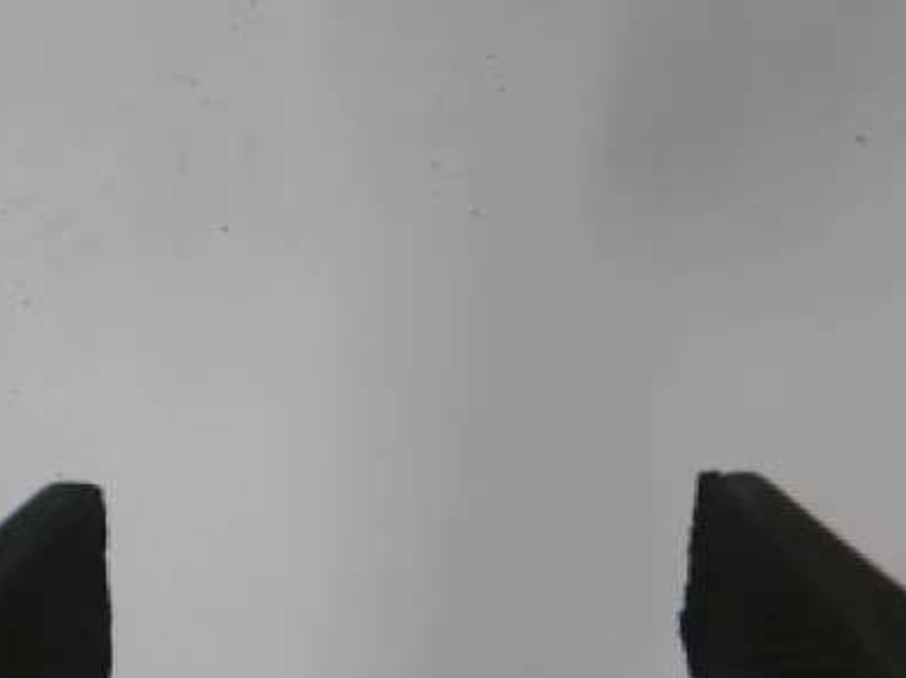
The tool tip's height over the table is 9.8 centimeters.
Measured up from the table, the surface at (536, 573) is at 0.0 centimeters.
